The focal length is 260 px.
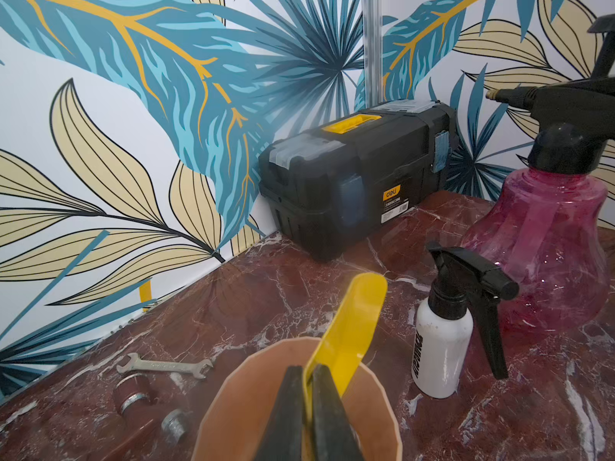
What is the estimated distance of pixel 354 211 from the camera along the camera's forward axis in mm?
448

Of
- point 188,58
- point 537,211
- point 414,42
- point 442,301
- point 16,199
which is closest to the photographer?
point 442,301

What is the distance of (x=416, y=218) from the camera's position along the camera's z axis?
21.85 inches

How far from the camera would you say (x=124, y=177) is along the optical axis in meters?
0.412

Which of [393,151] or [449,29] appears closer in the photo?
[393,151]

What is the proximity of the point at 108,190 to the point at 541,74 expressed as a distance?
76.5 centimetres

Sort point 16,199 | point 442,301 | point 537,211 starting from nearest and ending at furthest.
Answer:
point 442,301, point 537,211, point 16,199

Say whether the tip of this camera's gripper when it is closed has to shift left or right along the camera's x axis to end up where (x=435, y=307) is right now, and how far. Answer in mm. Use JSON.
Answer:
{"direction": "right", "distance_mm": 118}

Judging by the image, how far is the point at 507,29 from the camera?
47.4 cm

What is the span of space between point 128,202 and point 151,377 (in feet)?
0.842

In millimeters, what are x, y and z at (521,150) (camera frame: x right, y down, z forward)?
(445, -156, 539)

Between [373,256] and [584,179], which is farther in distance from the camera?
[373,256]

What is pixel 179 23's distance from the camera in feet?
1.325

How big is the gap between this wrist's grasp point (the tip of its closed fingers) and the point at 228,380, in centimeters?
14.4

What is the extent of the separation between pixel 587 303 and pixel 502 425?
153 mm

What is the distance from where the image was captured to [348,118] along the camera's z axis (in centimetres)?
57.8

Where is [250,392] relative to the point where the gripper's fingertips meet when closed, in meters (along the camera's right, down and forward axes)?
(-0.048, 0.079, 0.125)

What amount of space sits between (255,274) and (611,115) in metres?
0.476

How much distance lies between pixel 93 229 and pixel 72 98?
0.178m

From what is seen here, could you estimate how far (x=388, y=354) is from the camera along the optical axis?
0.334 m

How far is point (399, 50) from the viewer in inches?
24.86

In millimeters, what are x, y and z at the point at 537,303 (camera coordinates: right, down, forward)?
(254, 76, 287)

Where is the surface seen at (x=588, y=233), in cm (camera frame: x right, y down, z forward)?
(27.5, 0.3, 25.4)

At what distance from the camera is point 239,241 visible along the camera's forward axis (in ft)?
1.924

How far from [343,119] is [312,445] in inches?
23.22

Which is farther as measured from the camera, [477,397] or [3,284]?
[3,284]

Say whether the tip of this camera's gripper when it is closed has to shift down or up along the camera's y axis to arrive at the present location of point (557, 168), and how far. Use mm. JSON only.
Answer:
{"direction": "up", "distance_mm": 104}
